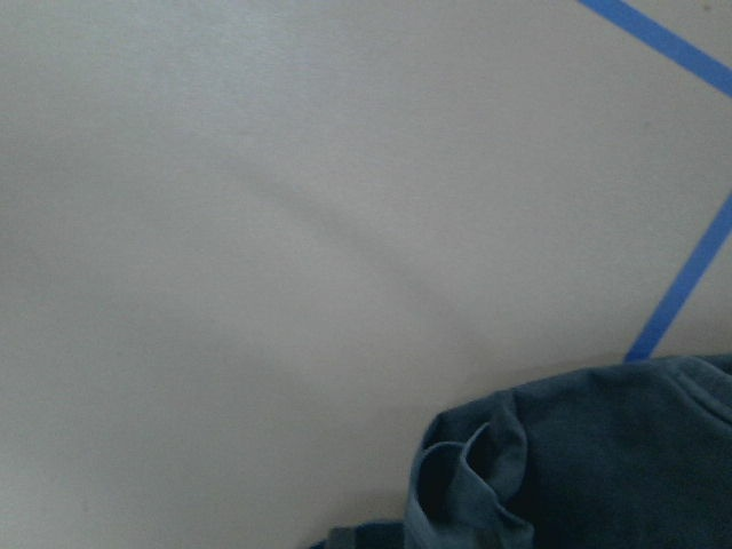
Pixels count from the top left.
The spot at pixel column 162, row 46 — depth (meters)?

0.236

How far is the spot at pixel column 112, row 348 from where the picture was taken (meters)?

0.247

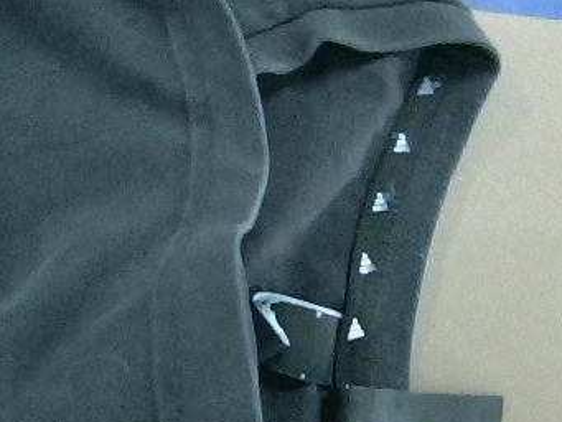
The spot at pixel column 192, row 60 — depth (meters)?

0.223

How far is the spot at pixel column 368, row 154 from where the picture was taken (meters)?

0.237

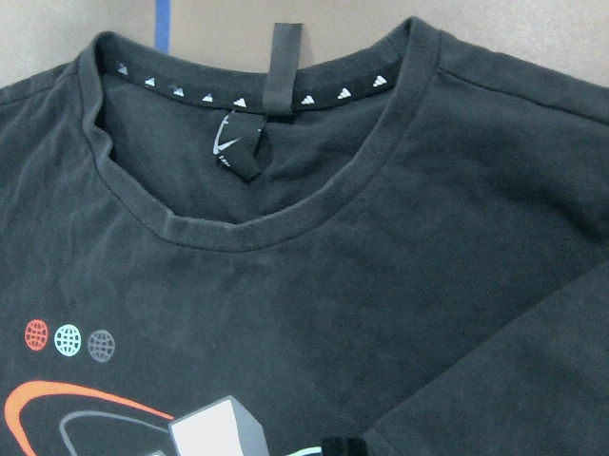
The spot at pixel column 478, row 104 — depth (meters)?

0.208

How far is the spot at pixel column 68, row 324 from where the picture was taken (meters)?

0.253

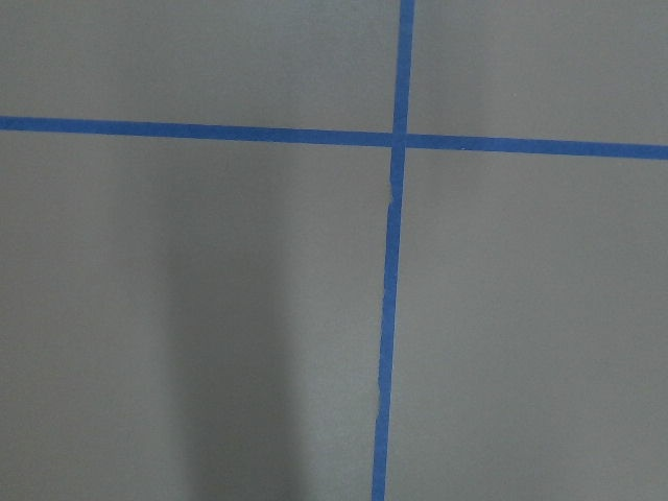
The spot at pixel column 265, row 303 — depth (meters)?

0.358

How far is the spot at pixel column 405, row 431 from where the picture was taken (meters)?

0.363

